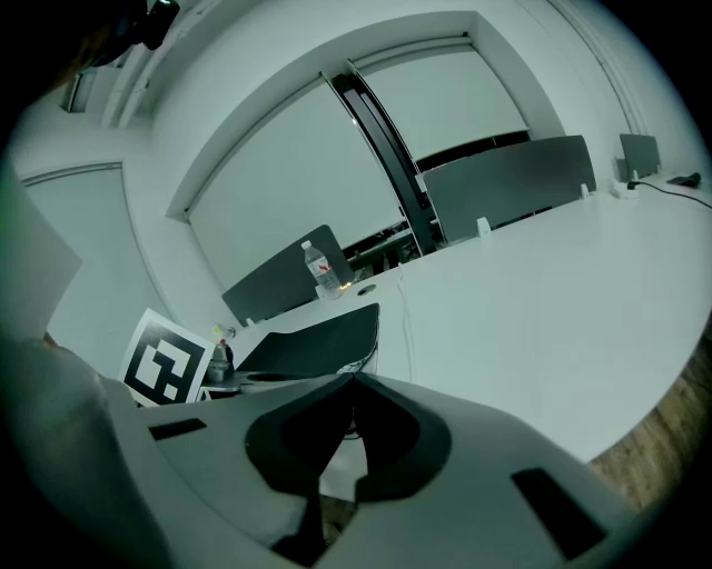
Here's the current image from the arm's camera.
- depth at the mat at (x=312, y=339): 39.7 cm
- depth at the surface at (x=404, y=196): 67.7 cm
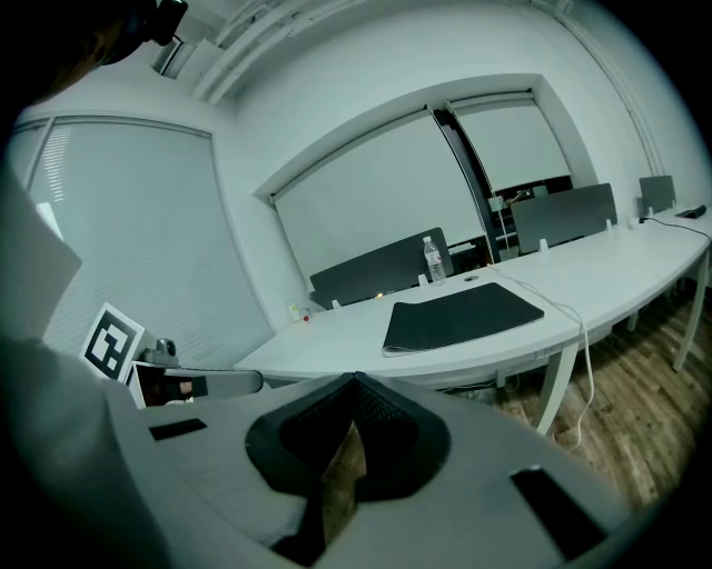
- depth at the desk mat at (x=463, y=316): 41.4 cm
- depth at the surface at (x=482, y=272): 64.2 cm
